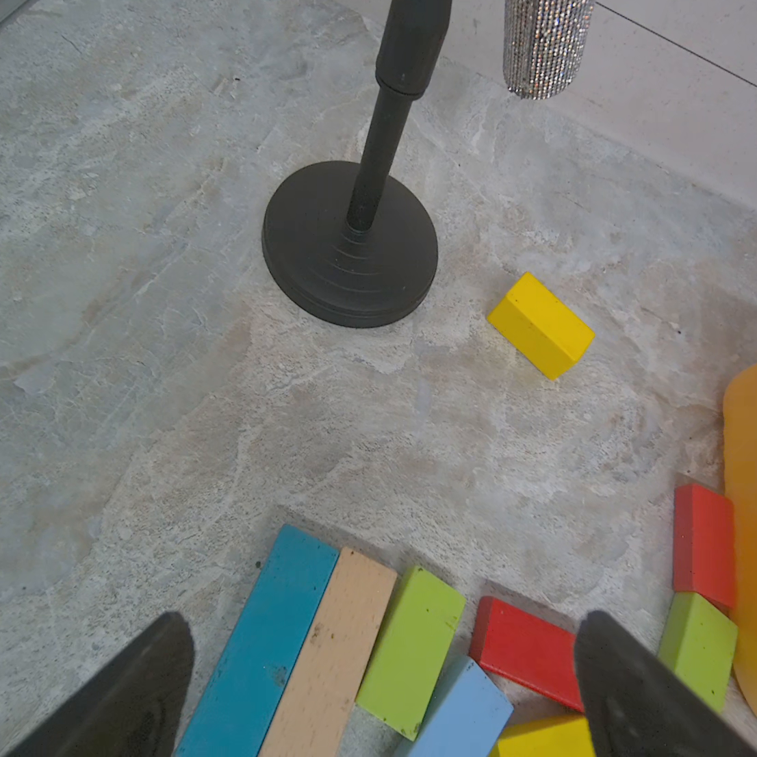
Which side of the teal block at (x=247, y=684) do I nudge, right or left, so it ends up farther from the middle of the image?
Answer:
Right.
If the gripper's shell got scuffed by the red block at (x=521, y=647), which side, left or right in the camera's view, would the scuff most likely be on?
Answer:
Right.
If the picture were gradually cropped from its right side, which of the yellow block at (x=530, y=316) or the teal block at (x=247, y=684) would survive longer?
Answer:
The teal block.
